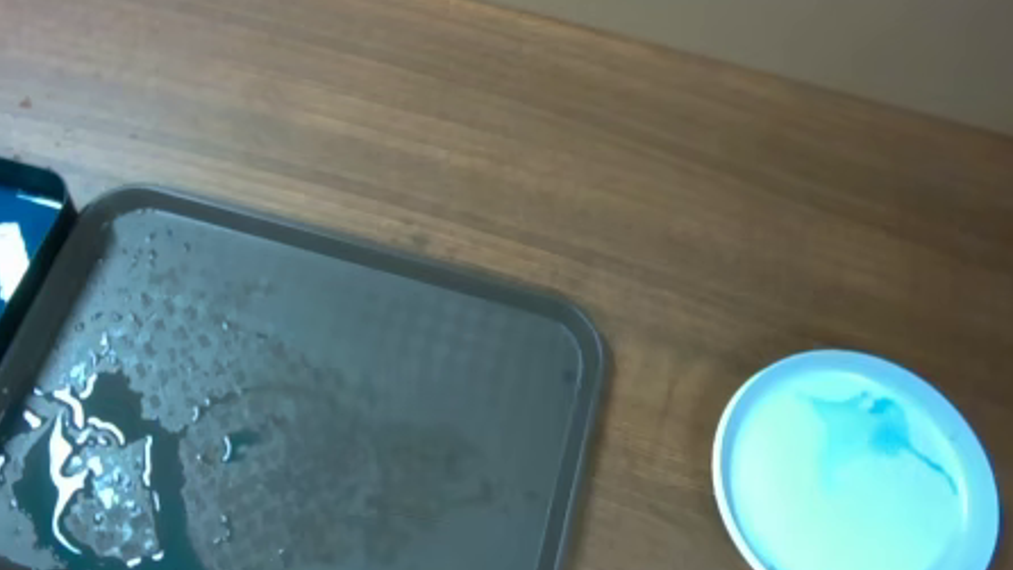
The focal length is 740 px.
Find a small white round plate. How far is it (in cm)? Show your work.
Pixel: (850, 464)
Edge pixels: (714, 463), (997, 500)
Size in the image = √((997 - 714)² + (500 - 463)²) = 285 px
Real size ≈ 19.5 cm
Distance from the camera = focal length × real size / size in the image = 740 × 19.5 / 285 = 50.6 cm
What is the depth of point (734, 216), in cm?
60.0
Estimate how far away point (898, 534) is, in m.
0.50
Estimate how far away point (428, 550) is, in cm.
48.8
